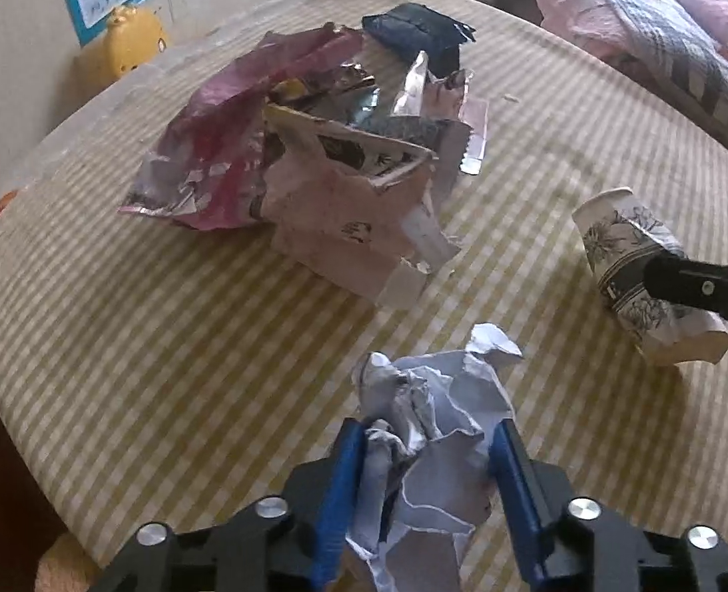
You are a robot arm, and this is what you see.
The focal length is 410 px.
sensor-to-point (433, 52) distance	237mm.
3D distance between the crumpled white paper ball located at (428, 415) and the yellow-checked cloth located at (174, 309)	126mm.
camera depth of point (527, 271)	188mm.
depth to the yellow-checked cloth located at (174, 309)	172mm.
viewer distance to the crumpled white paper ball located at (428, 415)	104mm.
point (527, 271) ↔ point (240, 149) distance	156mm.
range to point (220, 484)	137mm.
